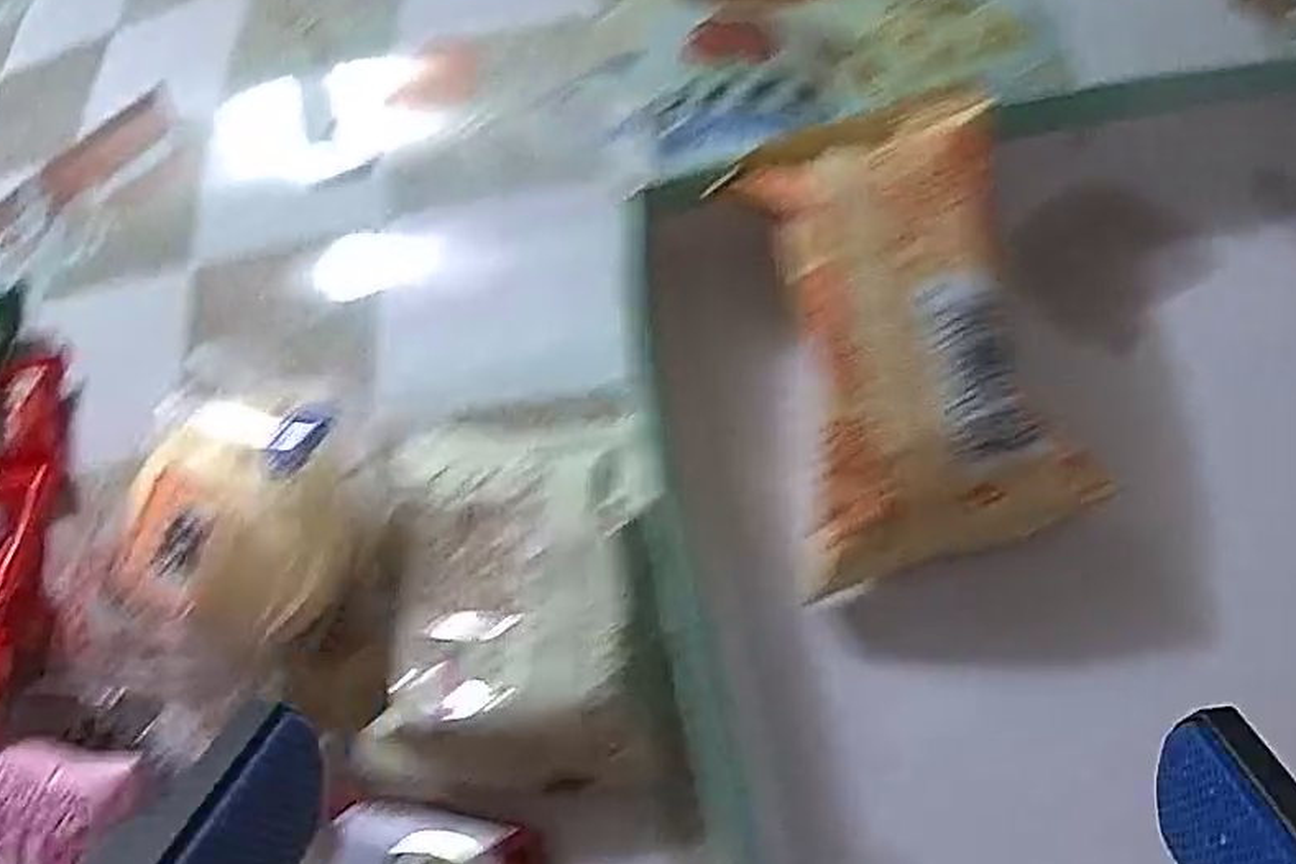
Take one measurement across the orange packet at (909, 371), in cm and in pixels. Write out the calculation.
Real span ≈ 9.7 cm
Edge pixels: (838, 126), (963, 553)
Apparent span = √((963 − 838)² + (553 − 126)²) = 445 px
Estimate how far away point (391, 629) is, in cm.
22.8
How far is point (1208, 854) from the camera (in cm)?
9.2
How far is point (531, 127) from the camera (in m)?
0.28
